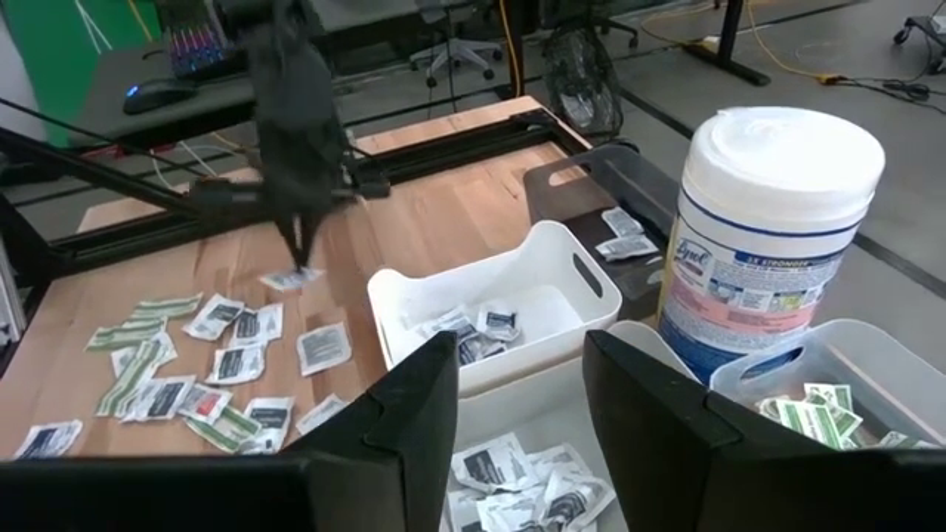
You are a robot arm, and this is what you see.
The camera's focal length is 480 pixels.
Input: If the gripper moved a little to the left in this view, would it get closer to the white canister?
Output: no
Input: Does the white canister appear somewhere other than right of the photo's centre?
Output: no
